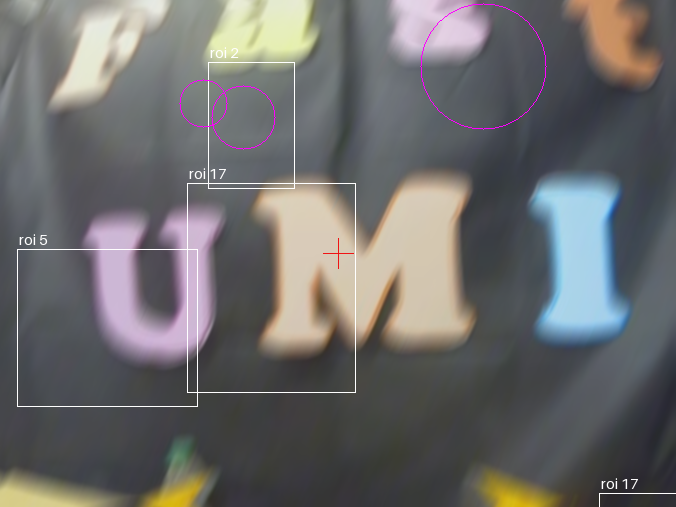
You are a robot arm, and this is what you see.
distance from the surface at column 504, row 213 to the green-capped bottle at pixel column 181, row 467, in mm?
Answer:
640 mm
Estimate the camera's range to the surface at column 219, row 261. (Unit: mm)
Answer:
795 mm
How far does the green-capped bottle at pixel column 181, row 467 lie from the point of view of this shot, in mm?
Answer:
512 mm
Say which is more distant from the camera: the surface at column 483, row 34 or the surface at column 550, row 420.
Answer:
The surface at column 483, row 34
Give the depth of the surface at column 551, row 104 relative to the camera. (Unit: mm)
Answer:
747 mm
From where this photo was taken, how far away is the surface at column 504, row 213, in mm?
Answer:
740 mm
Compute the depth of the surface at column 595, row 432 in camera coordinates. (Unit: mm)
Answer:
658 mm
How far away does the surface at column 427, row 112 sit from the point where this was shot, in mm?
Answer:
779 mm
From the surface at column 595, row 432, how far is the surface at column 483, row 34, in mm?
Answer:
847 mm
